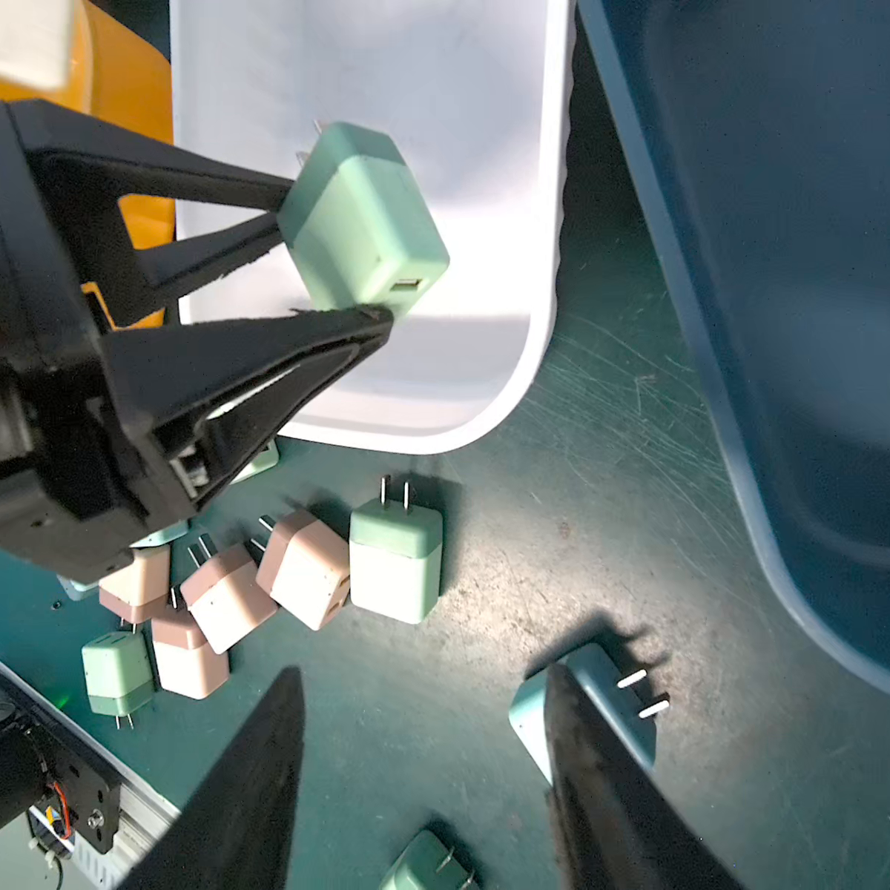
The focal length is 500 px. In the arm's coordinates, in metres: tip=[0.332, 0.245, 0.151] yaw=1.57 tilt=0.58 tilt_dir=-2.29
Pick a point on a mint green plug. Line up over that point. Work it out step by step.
Mint green plug: at (355, 220)
Spot straight below the gripper: (565, 522)
Error right in the image ≈ -0.042 m
Error up in the image ≈ 0.099 m
Image right, in the arm's axes = (cos(yaw), sin(yaw)) = (cos(1.57), sin(1.57)) = (0.001, 1.000)
Image up, in the arm's axes = (-sin(yaw), cos(yaw)) = (-1.000, 0.001)
Move = error right × image right + error up × image up = -0.042 × (0.001, 1.000) + 0.099 × (-1.000, 0.001) = (-0.099, -0.042) m
New position = tip + move = (0.332, 0.245) + (-0.099, -0.042) = (0.233, 0.203) m
Length of the move = √((-0.099)² + (-0.042)²) = 0.108 m
Already lined up (within 0.02 m)? 0.108 ≥ 0.02, so no
